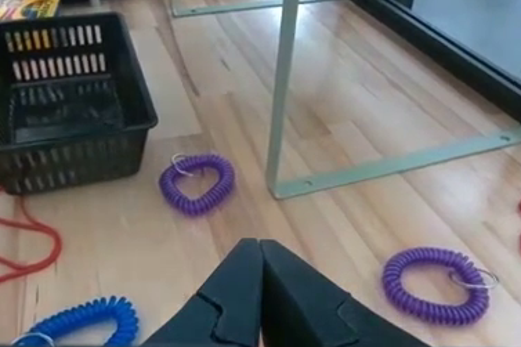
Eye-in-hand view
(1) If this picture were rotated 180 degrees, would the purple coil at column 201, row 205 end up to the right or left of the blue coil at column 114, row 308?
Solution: Left.
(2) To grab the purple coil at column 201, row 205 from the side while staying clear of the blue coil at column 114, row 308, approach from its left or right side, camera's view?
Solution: Right.
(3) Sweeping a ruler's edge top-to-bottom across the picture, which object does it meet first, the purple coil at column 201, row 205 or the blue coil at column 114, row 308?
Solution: The purple coil.
